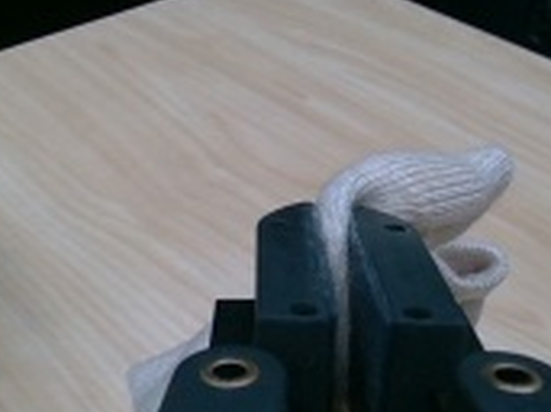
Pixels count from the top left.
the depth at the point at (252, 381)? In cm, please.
I'd estimate 7.0 cm.

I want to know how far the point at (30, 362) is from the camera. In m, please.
It's 0.281 m away.

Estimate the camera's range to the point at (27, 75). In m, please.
That's 0.460 m.

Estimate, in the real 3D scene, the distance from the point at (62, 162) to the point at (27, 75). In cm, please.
It comes to 10.5 cm.

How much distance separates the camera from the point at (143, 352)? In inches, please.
Depth: 11.3 in.

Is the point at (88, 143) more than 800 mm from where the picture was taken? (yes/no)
No

